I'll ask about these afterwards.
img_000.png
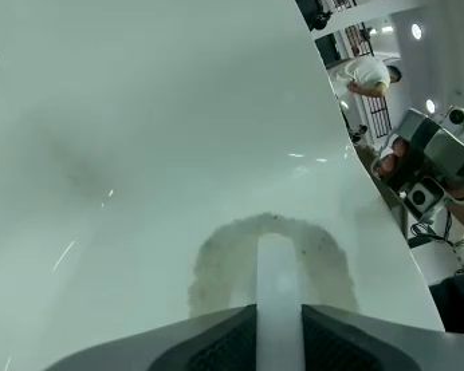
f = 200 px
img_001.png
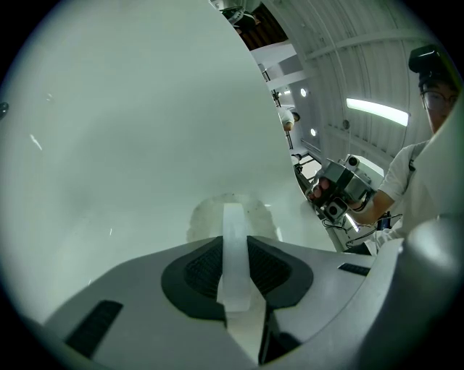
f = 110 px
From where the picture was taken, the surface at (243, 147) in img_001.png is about 173 mm away.
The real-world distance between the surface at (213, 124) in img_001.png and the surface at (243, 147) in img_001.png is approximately 60 mm.
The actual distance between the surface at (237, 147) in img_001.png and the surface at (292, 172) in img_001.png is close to 133 mm.
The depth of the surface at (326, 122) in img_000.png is 336 mm.
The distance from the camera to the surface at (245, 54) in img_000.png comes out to 294 mm.
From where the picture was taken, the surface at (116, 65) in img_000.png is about 293 mm away.
